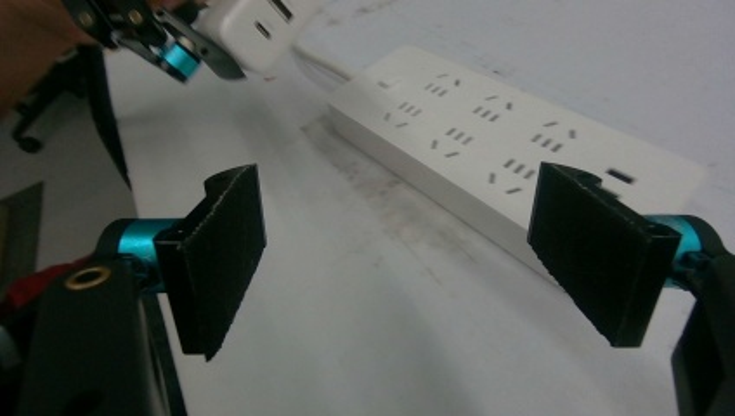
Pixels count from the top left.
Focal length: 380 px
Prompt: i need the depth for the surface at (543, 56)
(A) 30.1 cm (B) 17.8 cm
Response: A

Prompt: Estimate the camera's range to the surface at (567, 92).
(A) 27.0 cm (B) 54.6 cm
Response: A

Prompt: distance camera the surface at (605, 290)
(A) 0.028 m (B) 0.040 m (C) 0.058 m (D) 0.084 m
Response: D

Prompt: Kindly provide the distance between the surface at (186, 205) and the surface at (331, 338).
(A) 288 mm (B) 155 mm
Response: B

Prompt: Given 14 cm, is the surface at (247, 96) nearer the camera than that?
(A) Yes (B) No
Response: B

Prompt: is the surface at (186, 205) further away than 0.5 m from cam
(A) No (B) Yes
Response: A

